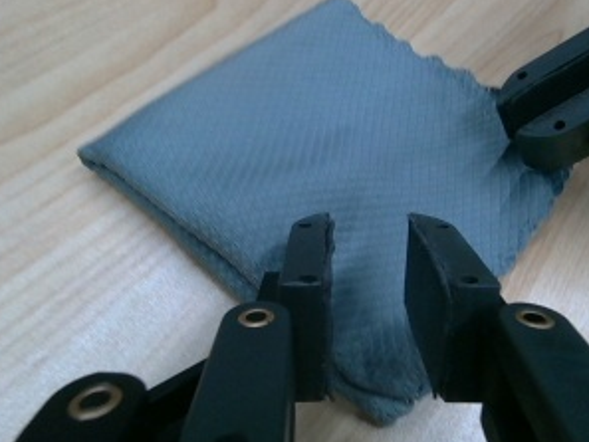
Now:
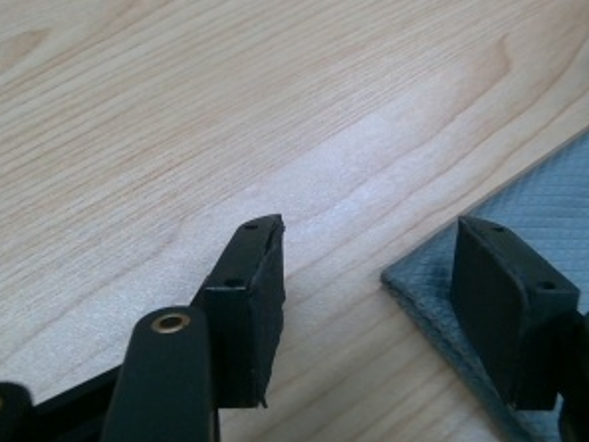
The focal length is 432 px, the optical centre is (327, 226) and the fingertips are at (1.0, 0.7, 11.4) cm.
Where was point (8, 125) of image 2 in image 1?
out of view
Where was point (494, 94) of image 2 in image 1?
[200, 26]
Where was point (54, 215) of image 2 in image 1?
out of view
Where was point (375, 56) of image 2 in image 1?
[94, 6]
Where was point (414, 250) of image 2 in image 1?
[114, 128]
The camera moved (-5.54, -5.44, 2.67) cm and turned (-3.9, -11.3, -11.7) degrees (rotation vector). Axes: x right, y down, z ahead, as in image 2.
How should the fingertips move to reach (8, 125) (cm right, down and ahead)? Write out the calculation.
In image 1: out of view, so can't triangulate
Estimated depth: about 13.2 cm
Right of the camera: about -9.9 cm
Down from the camera: about -3.1 cm
From the fingertips = (right, down, depth) - fingertips = (-9.9, -3.1, 13.2) - (1.0, 0.7, 11.4) = (-10.9, -3.8, 1.8) cm
Is that point where the fingertips would close? no
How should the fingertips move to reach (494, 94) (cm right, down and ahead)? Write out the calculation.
In image 1: (200, 26)
Lens distortion: small
Corrected for the turn = (200, 26) rotated by (3.9, 11.3, 11.7) degrees = (331, -18)
Parallax in x = 331 - 494 = -163 px
Pixels from centre = 331 - 327 = 4 px
Depth = (focal length * move right - pixels from centre * move ahead) / parallax = (432 * (-5.54) - 4 * 2.67) / (-163) = (-2393.28 - 10.68) / (-163) = -2403.96 / (-163) = 14.7 cm
Right of the camera = (x - centre x) * depth / focal length = (494 - 327) * 14.7 / 432 = 5.7 cm
Down from the camera = (y - centre y) * depth / focal length = (94 - 226) * 14.7 / 432 = -4.5 cm
From the fingertips = (right, down, depth) - fingertips = (5.7, -4.5, 14.7) - (1.0, 0.7, 11.4) = (4.7, -5.2, 3.3) cm
Is that point where the fingertips would close? no
